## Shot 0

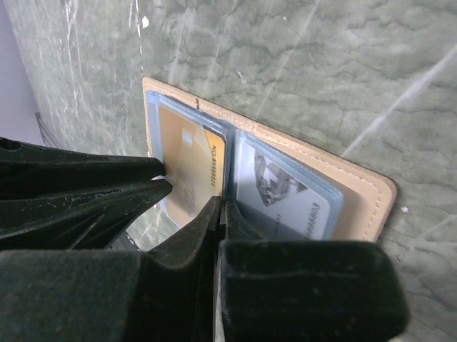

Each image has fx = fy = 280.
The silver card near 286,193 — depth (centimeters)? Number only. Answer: 11.8
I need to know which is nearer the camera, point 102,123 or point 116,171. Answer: point 116,171
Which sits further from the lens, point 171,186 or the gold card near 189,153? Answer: point 171,186
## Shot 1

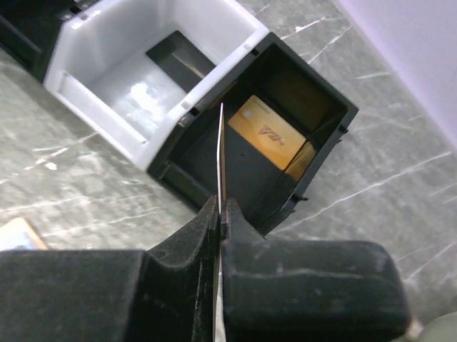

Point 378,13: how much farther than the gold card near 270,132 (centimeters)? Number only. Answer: 7.9
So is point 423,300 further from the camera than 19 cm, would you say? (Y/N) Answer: Y
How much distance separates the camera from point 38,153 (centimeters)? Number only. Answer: 26.6
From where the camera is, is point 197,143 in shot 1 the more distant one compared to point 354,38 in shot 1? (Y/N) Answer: N
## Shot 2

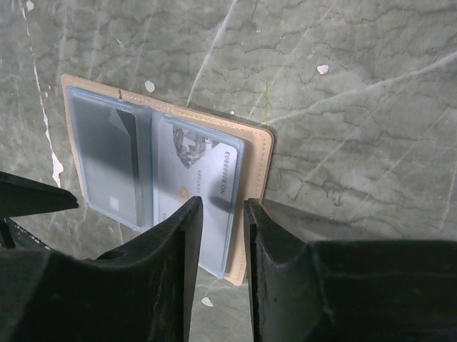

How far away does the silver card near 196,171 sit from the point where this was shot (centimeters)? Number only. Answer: 15.6
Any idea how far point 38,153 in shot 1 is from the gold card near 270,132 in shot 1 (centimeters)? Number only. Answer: 24.1
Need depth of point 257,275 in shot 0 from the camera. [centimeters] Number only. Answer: 3.2
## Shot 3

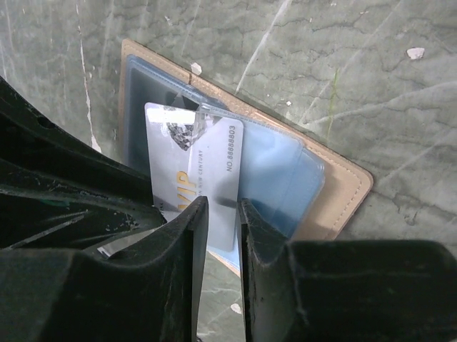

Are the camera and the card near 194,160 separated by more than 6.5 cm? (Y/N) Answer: Y
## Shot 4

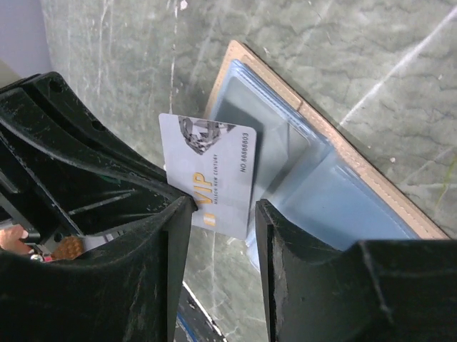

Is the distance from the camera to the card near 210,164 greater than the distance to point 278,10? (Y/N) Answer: Y
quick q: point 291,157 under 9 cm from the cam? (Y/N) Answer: N
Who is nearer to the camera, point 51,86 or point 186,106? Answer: point 51,86
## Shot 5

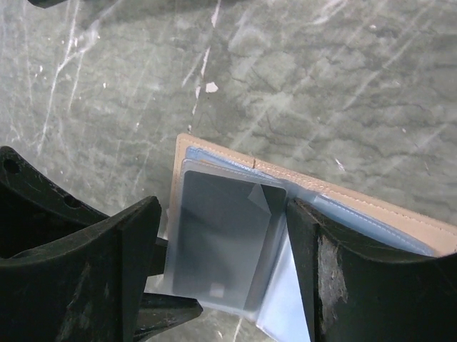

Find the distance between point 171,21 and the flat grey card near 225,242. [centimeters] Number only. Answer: 14.0
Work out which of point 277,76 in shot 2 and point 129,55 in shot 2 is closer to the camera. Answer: point 277,76 in shot 2
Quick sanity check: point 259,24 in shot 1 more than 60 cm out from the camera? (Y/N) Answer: N
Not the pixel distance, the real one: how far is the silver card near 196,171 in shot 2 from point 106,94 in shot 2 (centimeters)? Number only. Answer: 8.2
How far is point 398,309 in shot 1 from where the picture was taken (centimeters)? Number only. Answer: 3.0
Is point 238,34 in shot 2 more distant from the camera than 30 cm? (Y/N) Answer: N
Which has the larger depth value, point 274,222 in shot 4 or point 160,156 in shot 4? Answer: point 160,156 in shot 4
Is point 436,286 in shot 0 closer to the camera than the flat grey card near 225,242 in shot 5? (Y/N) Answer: Y
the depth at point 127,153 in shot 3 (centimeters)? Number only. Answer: 20.0
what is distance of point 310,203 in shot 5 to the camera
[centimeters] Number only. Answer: 14.9
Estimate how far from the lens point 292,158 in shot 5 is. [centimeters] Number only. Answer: 14.9
